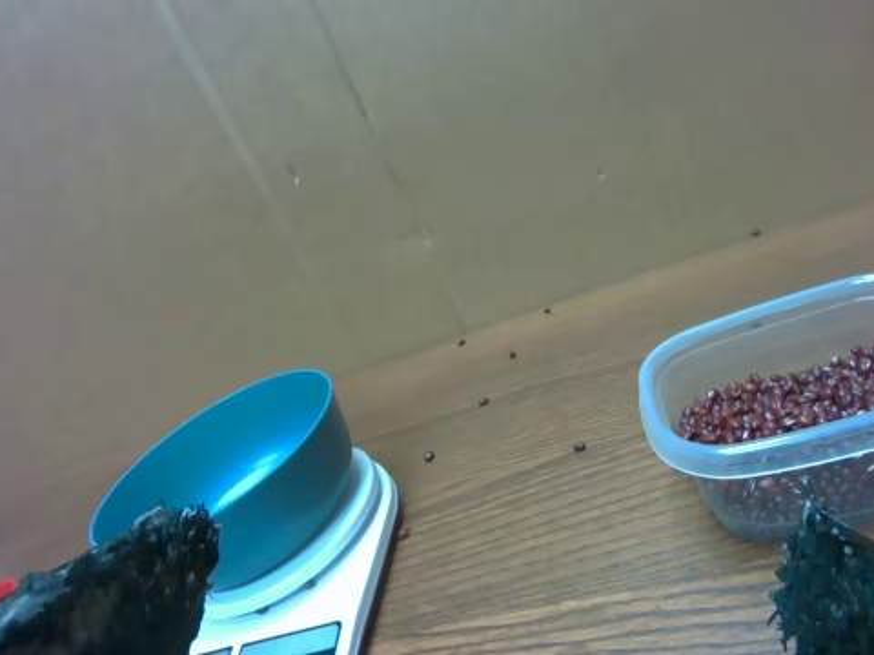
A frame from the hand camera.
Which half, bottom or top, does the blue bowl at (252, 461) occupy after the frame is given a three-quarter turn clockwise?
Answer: bottom
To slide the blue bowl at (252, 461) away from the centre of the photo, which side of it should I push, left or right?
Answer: right
